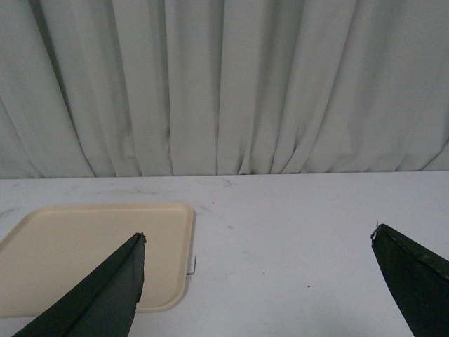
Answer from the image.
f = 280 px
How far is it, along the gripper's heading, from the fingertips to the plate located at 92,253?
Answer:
248 mm.
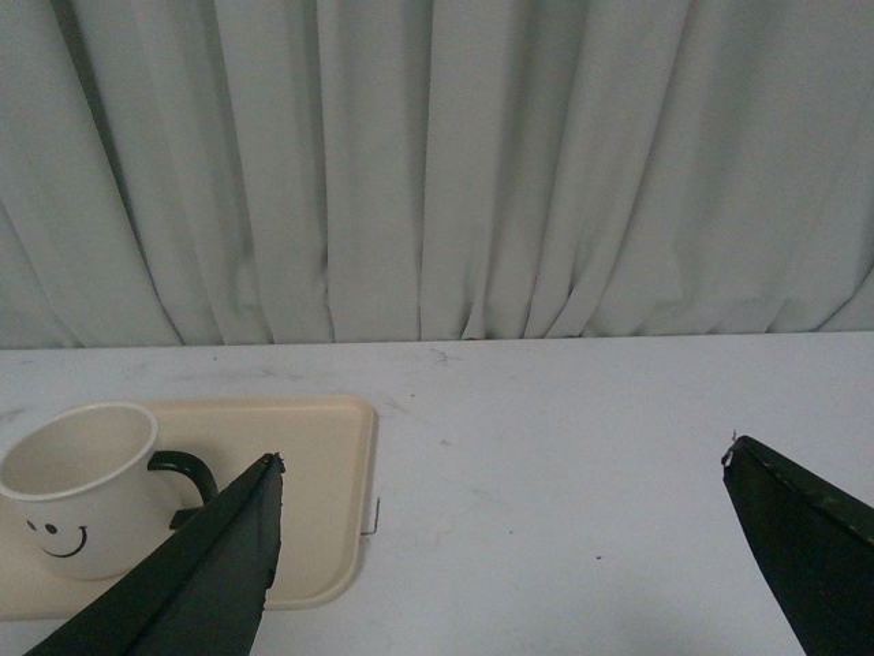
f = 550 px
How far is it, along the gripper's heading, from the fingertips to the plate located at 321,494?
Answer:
246 mm.
